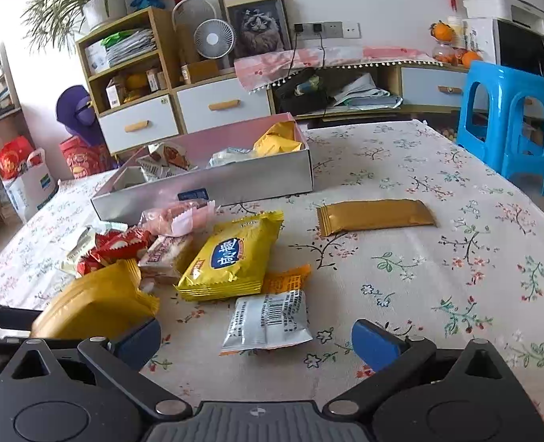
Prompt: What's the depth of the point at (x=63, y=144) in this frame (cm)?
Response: 120.3 cm.

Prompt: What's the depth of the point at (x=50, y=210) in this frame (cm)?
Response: 45.2 cm.

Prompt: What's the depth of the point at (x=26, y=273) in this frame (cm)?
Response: 27.9 cm.

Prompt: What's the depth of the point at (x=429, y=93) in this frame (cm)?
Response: 103.0 cm.

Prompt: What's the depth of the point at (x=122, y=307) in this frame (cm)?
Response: 16.4 cm.

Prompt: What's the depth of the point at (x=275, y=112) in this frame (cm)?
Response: 112.6 cm.

